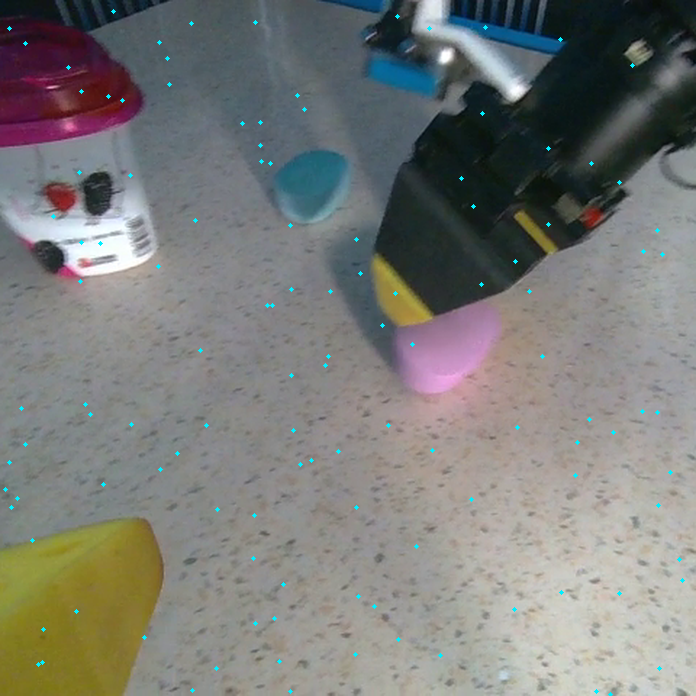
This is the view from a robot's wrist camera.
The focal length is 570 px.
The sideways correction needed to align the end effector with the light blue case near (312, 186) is 0.08 m left.
